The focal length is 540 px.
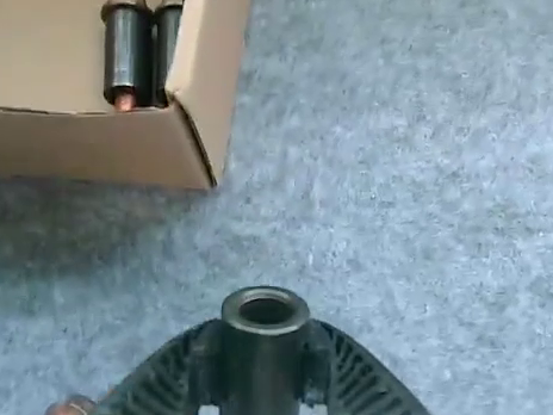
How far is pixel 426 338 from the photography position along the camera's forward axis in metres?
0.184

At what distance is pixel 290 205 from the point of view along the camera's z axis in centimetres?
20.4

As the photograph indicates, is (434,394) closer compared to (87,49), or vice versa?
(434,394)

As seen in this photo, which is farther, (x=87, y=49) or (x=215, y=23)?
(x=87, y=49)

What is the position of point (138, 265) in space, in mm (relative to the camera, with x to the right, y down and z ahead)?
(-50, 21, 200)

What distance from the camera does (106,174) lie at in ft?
0.658

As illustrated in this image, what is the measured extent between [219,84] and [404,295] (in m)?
0.098

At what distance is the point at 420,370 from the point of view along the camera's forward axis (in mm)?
181

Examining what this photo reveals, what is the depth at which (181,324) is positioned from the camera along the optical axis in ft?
0.627

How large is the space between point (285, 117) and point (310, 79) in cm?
2.0

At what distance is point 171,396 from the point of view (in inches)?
3.86

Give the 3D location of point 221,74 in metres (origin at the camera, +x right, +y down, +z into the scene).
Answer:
(-0.019, -0.046, 0.190)

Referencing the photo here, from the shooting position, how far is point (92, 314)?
0.639 feet

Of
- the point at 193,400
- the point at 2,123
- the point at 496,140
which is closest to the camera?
the point at 193,400

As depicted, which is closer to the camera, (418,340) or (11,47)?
(418,340)

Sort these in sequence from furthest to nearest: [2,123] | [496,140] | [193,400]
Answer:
[496,140] > [2,123] > [193,400]

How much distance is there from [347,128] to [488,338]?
94mm

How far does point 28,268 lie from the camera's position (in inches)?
7.97

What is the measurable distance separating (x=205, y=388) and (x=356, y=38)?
0.165 metres

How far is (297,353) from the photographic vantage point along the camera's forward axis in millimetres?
113

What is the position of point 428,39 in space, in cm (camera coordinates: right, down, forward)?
(6.3, -7.0, 22.6)

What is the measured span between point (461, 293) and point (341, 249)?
0.046 metres

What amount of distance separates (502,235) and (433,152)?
0.135 feet
